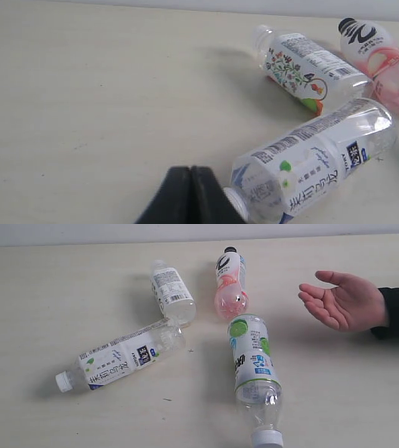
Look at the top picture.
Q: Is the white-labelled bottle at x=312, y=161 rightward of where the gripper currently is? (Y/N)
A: Y.
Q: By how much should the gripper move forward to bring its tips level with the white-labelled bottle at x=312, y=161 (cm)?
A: 16.9 cm.
